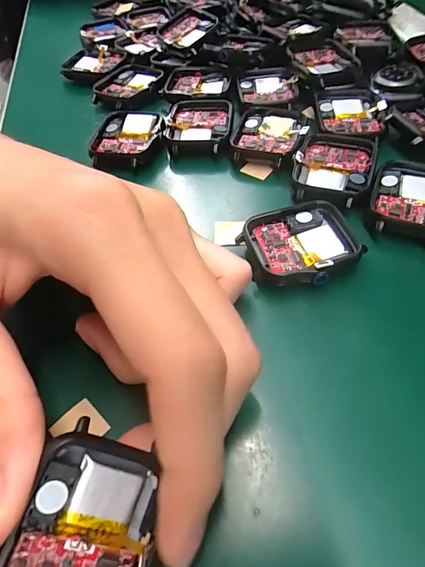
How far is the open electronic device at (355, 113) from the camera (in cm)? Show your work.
Edges: (315, 108), (386, 115)
Actual span ≈ 4.1 cm
Span in pixels = √((386 - 315)² + (115 - 108)²) = 71 px
Focal length ≈ 380 px
Distance from the camera = focal length · actual span / span in pixels = 380 · 4.1 / 71 = 21.9 cm
